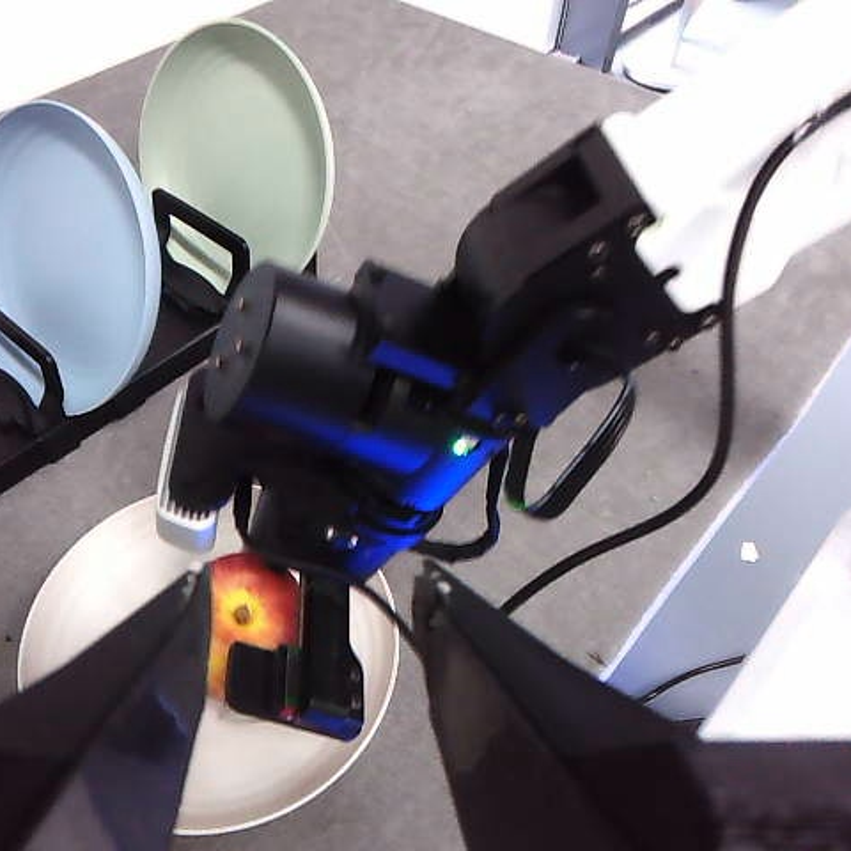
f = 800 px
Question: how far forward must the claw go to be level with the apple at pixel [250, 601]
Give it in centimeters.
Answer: 24.3 cm

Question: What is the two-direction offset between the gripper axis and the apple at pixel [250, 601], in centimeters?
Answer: 3.3 cm left; 15.9 cm down

